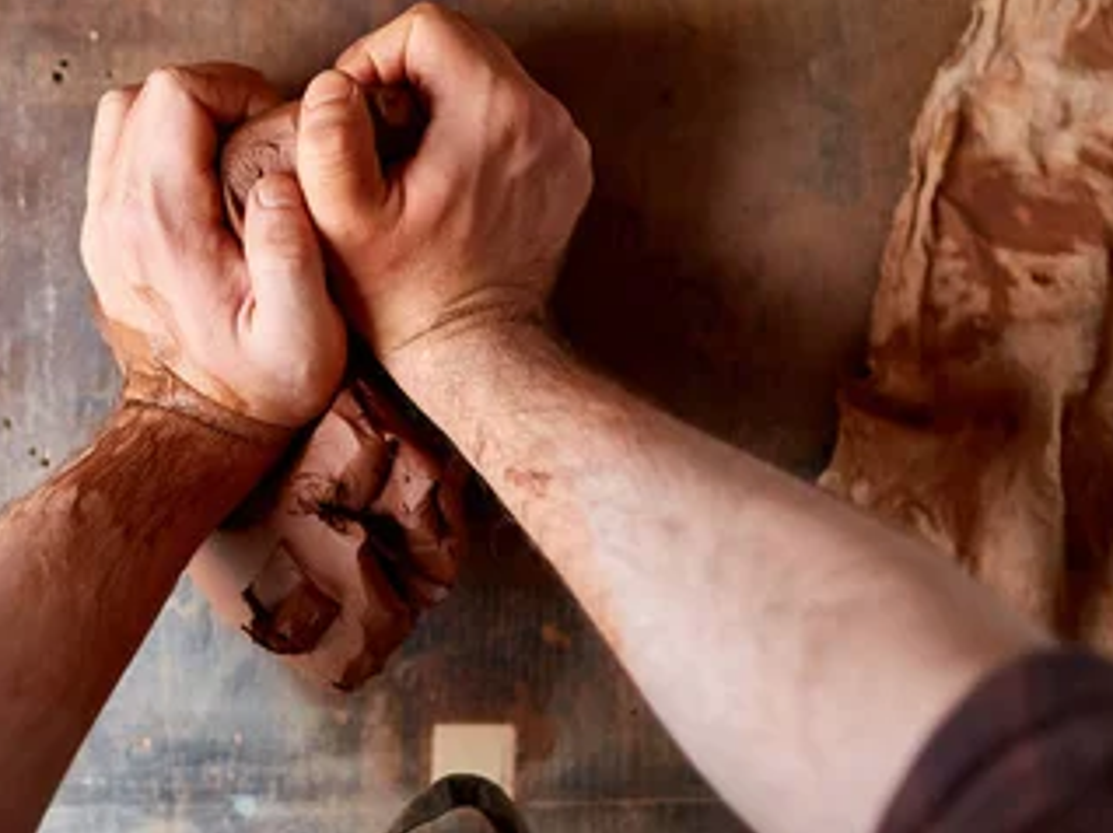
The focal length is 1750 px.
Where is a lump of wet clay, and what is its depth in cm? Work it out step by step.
Pixel: (337, 484)
Opposite edges: (295, 106), (344, 687)
Size in the image = sqrt((344 - 295)**2 + (687 - 106)**2) = 583 px
Actual size ~ 21.0 cm
Depth = focal length * actual size / size in the image = 1750 * 21.0 / 583 = 63.0 cm
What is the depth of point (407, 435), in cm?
64.0
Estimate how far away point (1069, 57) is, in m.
0.667
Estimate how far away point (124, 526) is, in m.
0.598
